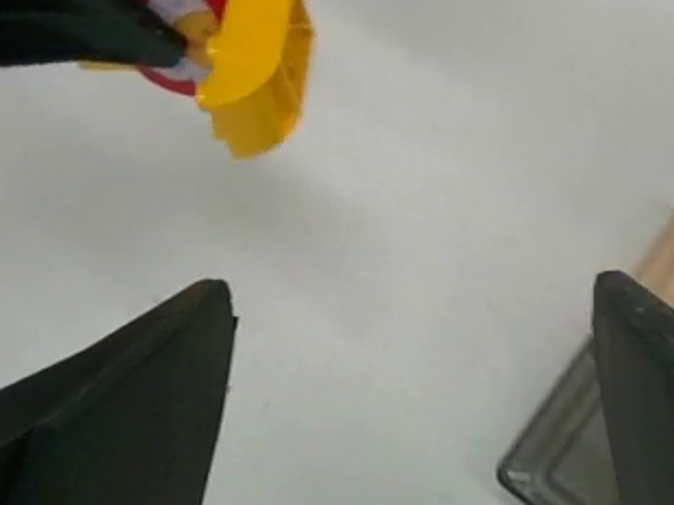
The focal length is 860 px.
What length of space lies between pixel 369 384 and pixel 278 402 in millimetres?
50

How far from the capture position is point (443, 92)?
47.1cm

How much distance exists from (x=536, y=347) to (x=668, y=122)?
0.135 m

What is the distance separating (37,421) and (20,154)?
1.670ft

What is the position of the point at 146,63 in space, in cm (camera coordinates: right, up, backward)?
(-5.6, 5.6, -25.9)

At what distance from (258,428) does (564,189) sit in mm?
199

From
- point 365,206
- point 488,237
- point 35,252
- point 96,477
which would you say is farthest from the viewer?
point 35,252

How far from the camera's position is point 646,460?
10.9 centimetres

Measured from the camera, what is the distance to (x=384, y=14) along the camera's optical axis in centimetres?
49.9

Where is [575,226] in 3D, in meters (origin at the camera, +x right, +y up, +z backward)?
(0.121, 0.013, -0.425)

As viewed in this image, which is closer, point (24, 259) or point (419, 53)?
point (419, 53)

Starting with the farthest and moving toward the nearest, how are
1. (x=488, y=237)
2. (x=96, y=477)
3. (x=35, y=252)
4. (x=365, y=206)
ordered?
(x=35, y=252), (x=365, y=206), (x=488, y=237), (x=96, y=477)

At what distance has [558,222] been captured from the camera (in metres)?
0.428

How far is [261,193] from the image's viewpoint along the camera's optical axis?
493 mm

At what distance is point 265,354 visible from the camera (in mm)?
466

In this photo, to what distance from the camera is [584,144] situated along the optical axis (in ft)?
1.425

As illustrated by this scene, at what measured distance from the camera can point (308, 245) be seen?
0.474 metres

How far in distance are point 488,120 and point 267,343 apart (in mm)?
168

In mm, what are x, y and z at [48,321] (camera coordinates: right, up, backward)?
(-164, -39, -520)

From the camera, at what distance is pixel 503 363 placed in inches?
16.50

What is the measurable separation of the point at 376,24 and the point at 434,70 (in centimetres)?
5.0

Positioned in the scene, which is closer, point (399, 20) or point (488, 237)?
point (488, 237)

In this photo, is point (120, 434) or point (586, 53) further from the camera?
point (586, 53)
